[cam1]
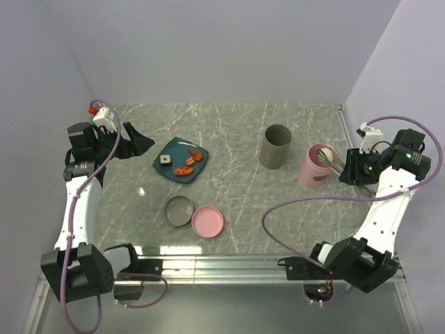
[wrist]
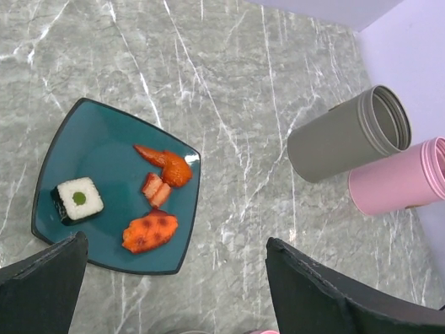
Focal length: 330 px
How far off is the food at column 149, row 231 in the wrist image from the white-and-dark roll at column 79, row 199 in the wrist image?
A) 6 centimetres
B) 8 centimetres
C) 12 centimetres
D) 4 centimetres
B)
